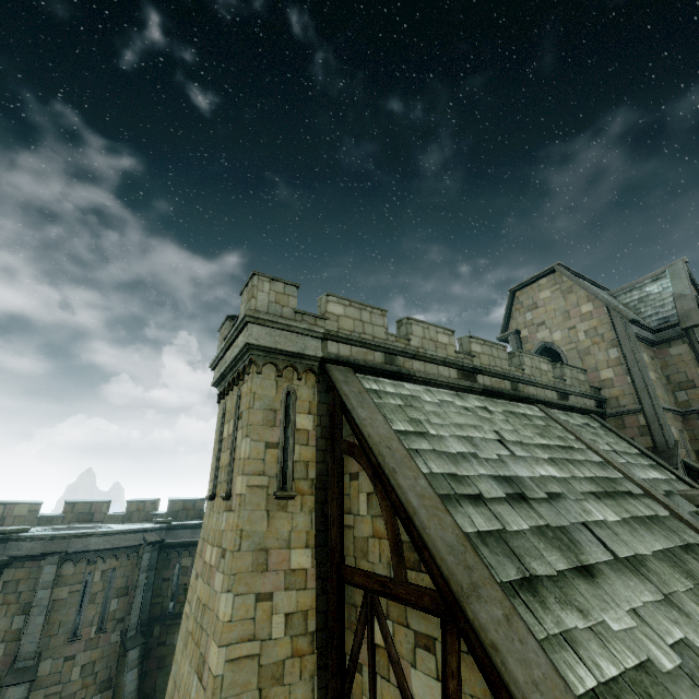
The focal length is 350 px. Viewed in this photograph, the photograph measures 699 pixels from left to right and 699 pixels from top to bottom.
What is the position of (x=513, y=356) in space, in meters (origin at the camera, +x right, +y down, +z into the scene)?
(6.90, 0.30, 14.67)

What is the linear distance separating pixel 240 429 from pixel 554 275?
19780 millimetres

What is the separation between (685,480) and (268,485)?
15153 millimetres

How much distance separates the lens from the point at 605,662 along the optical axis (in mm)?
4758

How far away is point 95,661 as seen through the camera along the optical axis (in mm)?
15539

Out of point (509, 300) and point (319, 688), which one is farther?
point (509, 300)

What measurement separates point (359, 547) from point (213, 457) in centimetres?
543

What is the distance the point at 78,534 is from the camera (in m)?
16.0

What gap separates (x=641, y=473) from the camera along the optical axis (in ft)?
39.2

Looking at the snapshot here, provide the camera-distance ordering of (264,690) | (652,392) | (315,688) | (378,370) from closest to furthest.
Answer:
(264,690) → (315,688) → (378,370) → (652,392)

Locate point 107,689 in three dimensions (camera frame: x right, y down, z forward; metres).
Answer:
(-10.86, 15.27, 15.69)

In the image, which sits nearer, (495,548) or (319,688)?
(495,548)

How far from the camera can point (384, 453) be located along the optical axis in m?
6.81

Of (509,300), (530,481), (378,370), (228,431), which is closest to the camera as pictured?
(530,481)

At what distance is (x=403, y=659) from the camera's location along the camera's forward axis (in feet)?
18.3

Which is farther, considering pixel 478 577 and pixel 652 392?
pixel 652 392

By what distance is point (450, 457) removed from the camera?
7.96m

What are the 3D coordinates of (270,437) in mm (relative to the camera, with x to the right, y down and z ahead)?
(-1841, 2044, 8125)

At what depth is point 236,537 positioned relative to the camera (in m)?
7.04

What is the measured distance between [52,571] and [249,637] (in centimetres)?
1472

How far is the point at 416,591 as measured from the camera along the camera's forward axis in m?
5.51

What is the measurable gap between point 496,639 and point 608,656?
2048 mm

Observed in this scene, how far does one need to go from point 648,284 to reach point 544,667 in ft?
74.8
